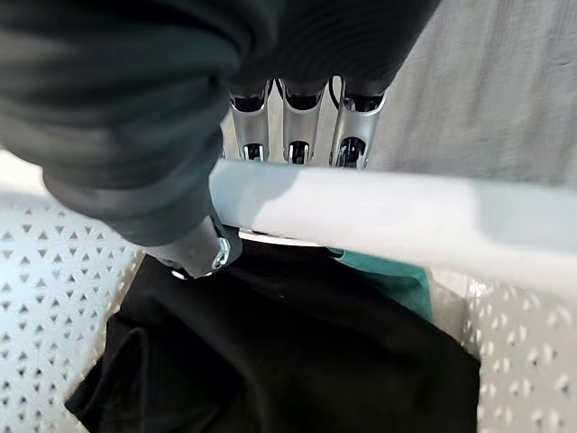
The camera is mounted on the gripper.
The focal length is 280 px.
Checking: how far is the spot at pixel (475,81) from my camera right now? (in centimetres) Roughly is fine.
Roughly 62 cm from the viewpoint.
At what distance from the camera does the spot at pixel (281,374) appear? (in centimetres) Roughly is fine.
Maybe 17 cm.
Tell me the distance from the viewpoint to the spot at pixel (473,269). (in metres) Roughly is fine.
The depth is 0.08 m.
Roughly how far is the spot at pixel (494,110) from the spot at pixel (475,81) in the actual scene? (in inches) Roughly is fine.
My estimate is 3 in.
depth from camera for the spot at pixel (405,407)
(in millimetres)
Depth: 160 mm.
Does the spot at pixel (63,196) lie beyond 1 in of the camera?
yes
